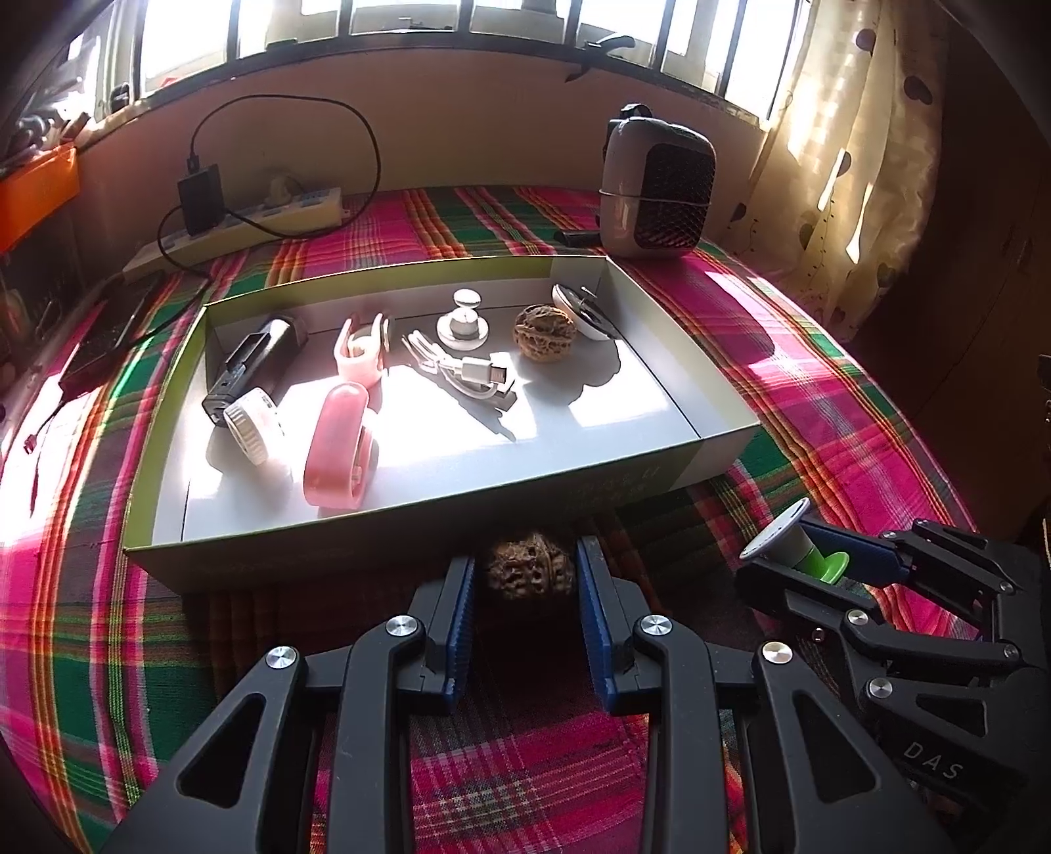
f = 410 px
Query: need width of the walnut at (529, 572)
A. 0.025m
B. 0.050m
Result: A
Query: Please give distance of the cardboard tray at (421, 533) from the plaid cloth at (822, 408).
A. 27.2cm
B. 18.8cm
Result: A
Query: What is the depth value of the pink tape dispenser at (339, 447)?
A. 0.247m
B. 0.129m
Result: B
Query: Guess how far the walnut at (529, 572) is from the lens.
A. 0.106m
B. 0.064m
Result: A
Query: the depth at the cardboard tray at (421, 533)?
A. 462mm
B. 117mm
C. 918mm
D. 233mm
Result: B
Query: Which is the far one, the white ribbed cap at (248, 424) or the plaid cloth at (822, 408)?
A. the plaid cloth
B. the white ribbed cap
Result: A
